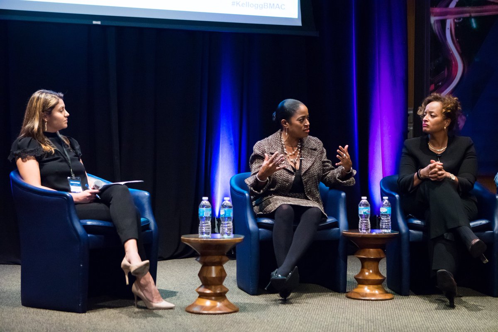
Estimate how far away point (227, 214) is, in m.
5.848
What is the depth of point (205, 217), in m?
5.730
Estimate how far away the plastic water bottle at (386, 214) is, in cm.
668.4
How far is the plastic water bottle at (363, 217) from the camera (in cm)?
648.4
